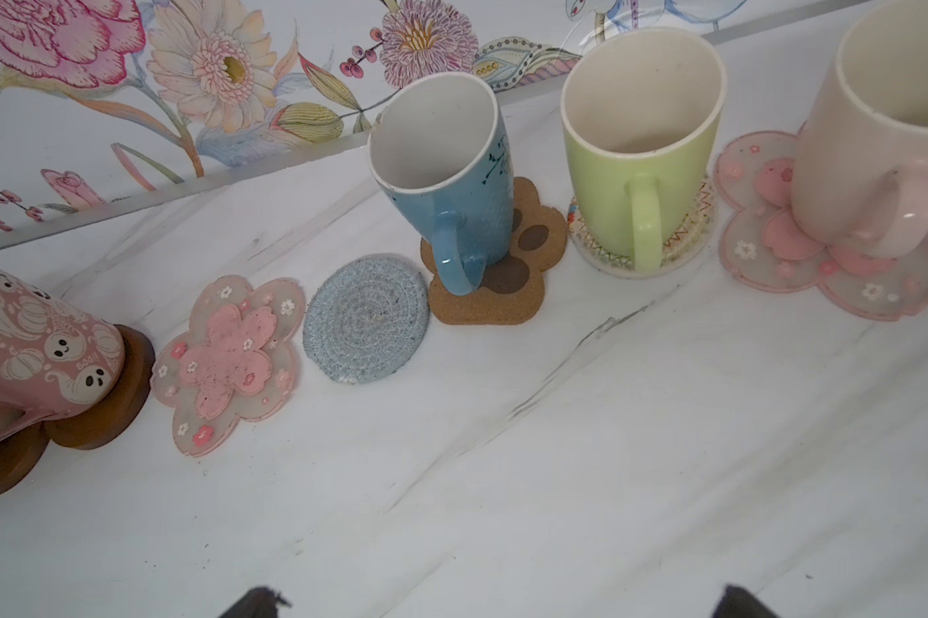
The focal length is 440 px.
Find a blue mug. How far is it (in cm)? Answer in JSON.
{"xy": [451, 184], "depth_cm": 24.3}
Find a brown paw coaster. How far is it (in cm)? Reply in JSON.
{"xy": [527, 273], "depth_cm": 33.1}
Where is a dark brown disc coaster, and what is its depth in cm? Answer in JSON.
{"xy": [130, 383], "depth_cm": 38.9}
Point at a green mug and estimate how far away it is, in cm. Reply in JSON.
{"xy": [637, 156], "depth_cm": 21.6}
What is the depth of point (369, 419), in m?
0.33
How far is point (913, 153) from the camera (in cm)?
19.6
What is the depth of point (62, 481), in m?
0.39
